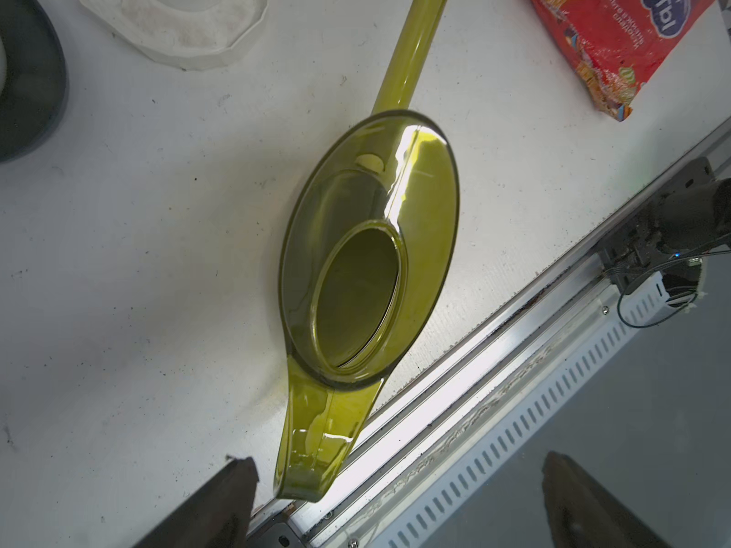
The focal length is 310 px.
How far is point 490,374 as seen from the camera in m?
0.311

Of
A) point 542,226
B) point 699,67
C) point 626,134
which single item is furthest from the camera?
point 699,67

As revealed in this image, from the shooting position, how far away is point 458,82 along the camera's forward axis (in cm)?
31.2

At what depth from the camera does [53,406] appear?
0.221 m

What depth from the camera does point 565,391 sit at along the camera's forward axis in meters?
0.332

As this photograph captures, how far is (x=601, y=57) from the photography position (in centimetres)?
32.1

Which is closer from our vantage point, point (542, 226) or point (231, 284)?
point (231, 284)

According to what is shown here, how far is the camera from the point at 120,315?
9.14 inches

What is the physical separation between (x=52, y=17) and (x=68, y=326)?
0.203 metres

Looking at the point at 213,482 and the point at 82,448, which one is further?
the point at 82,448

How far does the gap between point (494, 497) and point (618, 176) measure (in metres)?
0.368

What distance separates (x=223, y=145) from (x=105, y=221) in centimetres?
10.1

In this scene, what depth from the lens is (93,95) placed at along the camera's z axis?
9.17 inches

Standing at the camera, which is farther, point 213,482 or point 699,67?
point 699,67

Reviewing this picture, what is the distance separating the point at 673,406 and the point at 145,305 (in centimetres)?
56.6

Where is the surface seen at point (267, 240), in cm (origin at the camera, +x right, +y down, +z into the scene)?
(-8.2, -2.5, 26.0)

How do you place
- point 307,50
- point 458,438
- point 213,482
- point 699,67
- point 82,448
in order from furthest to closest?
point 699,67 → point 458,438 → point 307,50 → point 82,448 → point 213,482

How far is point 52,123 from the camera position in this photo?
22.4 centimetres

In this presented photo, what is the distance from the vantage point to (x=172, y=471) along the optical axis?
0.776 feet

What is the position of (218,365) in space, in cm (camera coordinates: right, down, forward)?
(-11.8, 7.0, 24.7)

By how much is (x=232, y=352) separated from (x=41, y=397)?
0.421 feet

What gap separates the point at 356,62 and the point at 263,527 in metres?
0.382

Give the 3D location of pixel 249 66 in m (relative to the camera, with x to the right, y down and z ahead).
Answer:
(-0.095, -0.158, 0.262)
